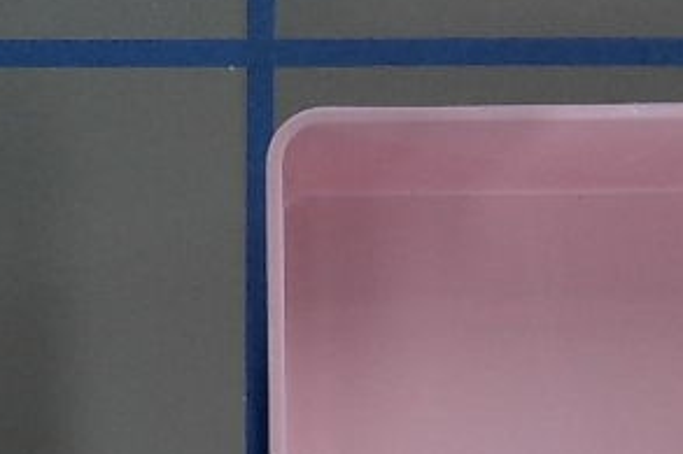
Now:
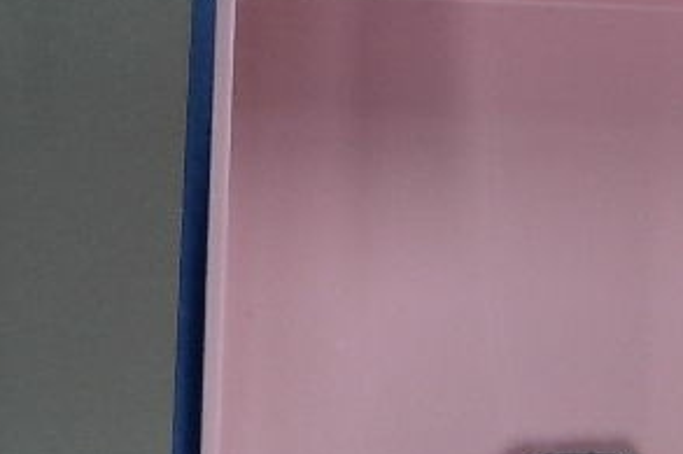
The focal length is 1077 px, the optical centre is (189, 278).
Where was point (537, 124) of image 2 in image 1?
[575, 304]
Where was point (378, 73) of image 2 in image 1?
[422, 264]
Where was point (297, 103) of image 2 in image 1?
[347, 295]
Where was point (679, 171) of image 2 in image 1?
out of view
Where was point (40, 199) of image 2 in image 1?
[114, 394]
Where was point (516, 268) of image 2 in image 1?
[564, 441]
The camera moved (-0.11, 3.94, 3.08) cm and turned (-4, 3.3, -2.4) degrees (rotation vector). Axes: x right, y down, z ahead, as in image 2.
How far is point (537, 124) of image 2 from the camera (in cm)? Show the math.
Match in image 1: (575, 304)
Lens distortion: small
Corrected for the turn = (575, 304) rotated by (4, -3.3, 2.4) degrees = (507, 244)
Disparity in y = 244 − 124 = 120 px
Pixels from centre = 244 − 278 = -34 px
Depth = (focal length × move down − pixels from centre × move ahead) ÷ disparity = (1077 × 3.94 − (-34) × 3.08) ÷ 120 = (4243.38 − (-104.72)) ÷ 120 = 4348.1 ÷ 120 = 36.2 cm
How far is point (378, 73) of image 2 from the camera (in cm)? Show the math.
Match in image 1: (422, 264)
Lens distortion: small
Corrected for the turn = (422, 264) rotated by (4, -3.3, 2.4) degrees = (360, 198)
Disparity in y = 198 − 73 = 125 px
Pixels from centre = 198 − 278 = -80 px
Depth = (focal length × move down − pixels from centre × move ahead) ÷ disparity = (1077 × 3.94 − (-80) × 3.08) ÷ 125 = (4243.38 − (-246.4)) ÷ 125 = 4489.78 ÷ 125 = 35.9 cm
